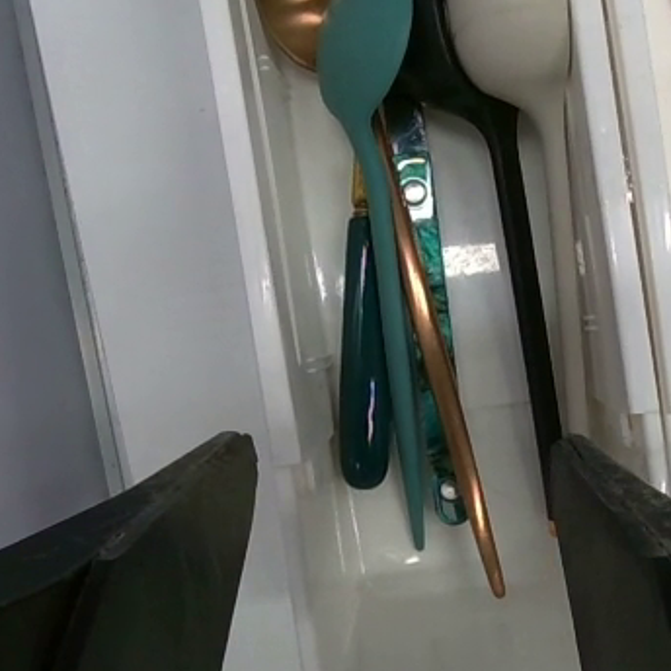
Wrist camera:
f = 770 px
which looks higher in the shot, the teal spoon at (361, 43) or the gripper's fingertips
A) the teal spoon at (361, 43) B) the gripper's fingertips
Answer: A
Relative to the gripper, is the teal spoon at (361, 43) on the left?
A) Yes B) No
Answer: A
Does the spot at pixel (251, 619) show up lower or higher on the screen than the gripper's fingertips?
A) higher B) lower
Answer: B
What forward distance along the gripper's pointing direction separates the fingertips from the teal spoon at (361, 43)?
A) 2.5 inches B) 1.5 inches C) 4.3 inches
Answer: C
